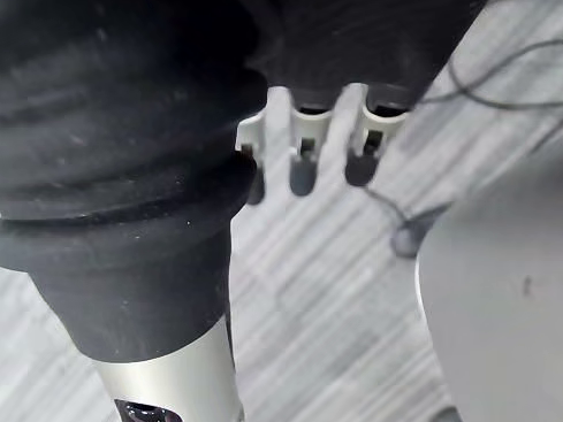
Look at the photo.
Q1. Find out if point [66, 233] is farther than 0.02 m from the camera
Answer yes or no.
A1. yes

